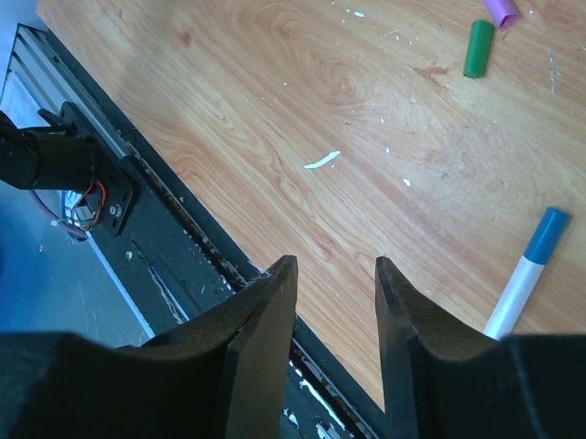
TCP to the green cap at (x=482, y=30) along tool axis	14.6 centimeters
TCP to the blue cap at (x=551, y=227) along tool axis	4.9 centimeters
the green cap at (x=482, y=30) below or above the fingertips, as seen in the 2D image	above
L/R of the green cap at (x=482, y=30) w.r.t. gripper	right
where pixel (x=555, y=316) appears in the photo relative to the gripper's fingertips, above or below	below
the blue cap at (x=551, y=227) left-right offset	11.0 centimeters right
